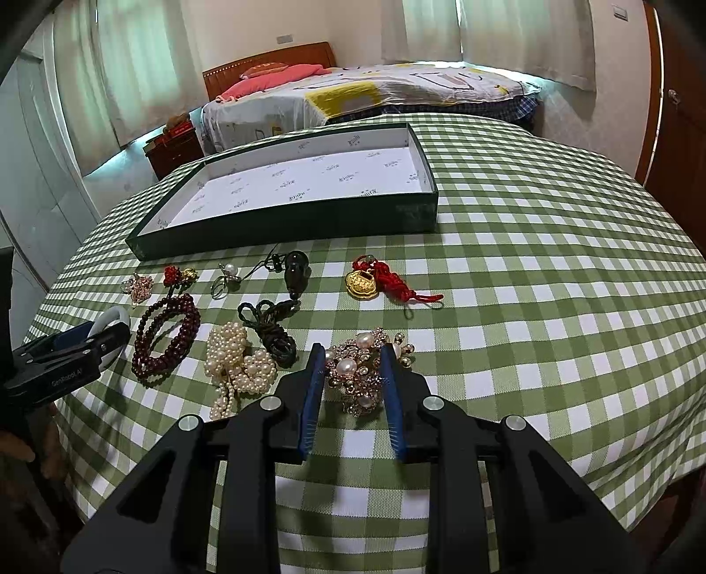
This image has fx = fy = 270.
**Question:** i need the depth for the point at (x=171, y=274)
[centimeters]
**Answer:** Estimated at 21.2 cm.

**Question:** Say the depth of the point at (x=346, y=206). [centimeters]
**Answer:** Estimated at 19.2 cm.

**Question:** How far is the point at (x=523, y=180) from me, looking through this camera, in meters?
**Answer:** Depth: 0.253 m.

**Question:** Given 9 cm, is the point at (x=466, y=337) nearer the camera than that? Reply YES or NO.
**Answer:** NO.

